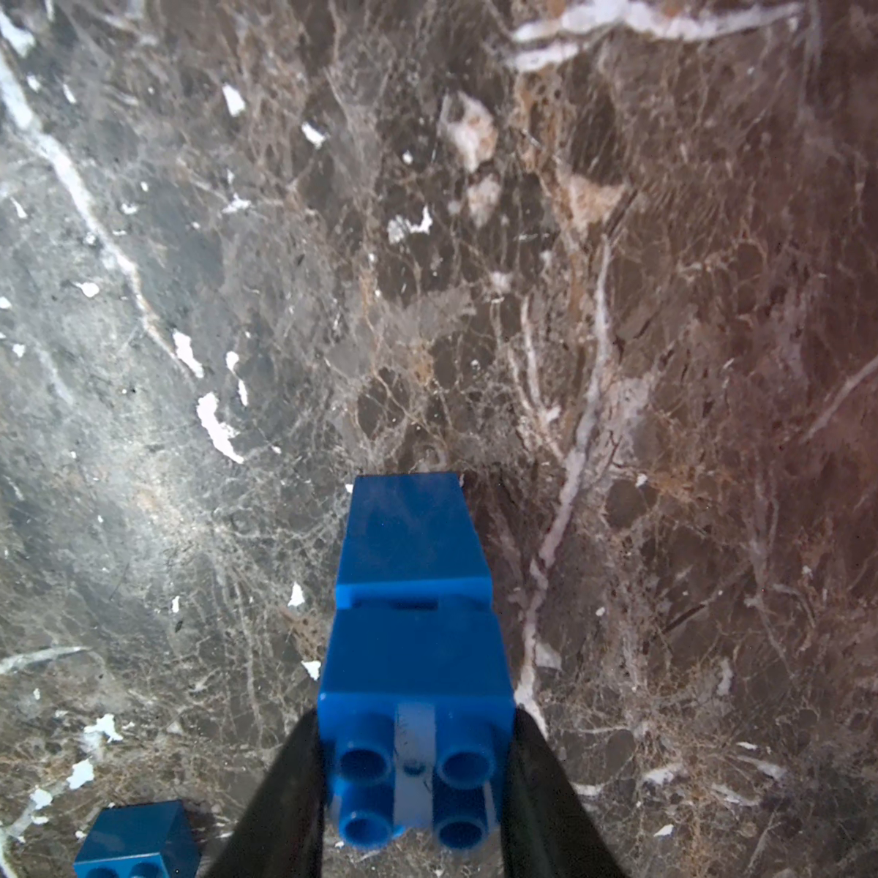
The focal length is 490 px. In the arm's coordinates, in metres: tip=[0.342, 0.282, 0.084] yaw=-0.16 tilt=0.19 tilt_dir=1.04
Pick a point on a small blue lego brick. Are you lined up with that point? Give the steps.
Small blue lego brick: pixel (139, 843)
Where the gripper would land: (411, 731)
Offset right in the image ≈ -0.093 m
Offset up in the image ≈ -0.103 m
Image right, in the arm's axes = (cos(yaw), sin(yaw)) = (cos(-0.16), sin(-0.16)) = (0.987, -0.159)
Image up, in the arm's axes = (-sin(yaw), cos(yaw)) = (0.159, 0.987)
Move = offset right × image right + offset up × image up = -0.093 × (0.987, -0.159) + (-0.103) × (0.159, 0.987) = (-0.108, -0.087) m
Target = tip + move = (0.342, 0.282) + (-0.108, -0.087) = (0.234, 0.195) m
Distance to move = √((-0.108)² + (-0.087)²) = 0.139 m
Lined up (within 0.02 m)? 0.139 ≥ 0.02, so no
